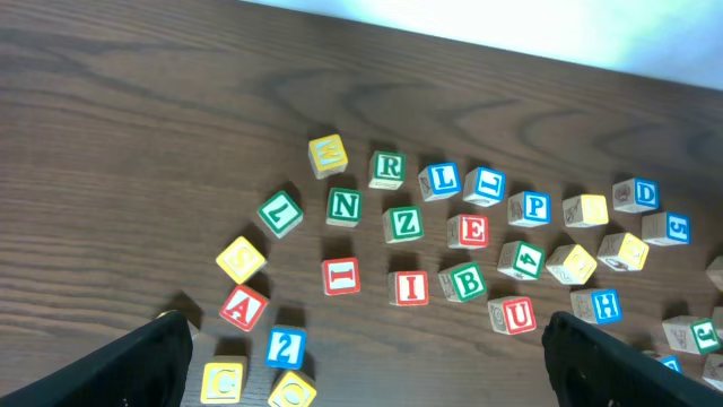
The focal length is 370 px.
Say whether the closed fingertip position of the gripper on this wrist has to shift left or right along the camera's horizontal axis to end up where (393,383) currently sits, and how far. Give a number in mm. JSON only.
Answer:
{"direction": "right", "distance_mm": 29}

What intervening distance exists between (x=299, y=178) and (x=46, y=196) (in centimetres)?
22.4

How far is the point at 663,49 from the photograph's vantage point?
1.394 feet

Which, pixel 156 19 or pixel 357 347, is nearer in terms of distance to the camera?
pixel 357 347

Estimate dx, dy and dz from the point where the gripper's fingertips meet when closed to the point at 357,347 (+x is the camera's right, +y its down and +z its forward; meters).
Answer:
(-0.005, 0.101, 0.248)

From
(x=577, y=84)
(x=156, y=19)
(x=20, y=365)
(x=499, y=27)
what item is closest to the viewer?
(x=20, y=365)

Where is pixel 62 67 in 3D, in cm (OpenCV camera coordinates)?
(-29.0, -13.2, 35.0)

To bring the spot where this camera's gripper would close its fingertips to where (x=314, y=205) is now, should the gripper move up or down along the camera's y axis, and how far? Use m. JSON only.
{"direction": "up", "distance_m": 0.032}

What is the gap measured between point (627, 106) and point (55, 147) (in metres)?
0.64

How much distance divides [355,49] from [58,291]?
366 mm

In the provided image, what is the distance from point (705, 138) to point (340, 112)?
1.567 ft

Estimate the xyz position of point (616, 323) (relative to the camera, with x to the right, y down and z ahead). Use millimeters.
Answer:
(274, 130, 395)

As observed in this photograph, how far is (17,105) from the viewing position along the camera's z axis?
33.5 cm

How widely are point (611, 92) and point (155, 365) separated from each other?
1.819 feet

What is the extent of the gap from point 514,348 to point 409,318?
114 mm

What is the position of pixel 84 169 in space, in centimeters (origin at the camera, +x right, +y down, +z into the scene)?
(-25.7, -3.2, 33.3)

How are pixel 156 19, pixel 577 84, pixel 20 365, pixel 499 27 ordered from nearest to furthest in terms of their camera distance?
pixel 20 365
pixel 156 19
pixel 499 27
pixel 577 84

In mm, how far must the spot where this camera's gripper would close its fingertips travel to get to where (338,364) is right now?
268

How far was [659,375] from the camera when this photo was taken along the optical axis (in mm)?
61

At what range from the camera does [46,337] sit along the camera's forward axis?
0.30 metres

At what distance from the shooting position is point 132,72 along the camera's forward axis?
360mm

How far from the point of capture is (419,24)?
16.46 inches

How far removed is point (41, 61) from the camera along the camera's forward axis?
1.139ft

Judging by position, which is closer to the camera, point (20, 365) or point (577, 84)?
point (20, 365)

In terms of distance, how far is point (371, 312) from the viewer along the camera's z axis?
13.85 inches

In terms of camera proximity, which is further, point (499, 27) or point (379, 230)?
point (499, 27)

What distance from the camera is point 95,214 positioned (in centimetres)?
32.7
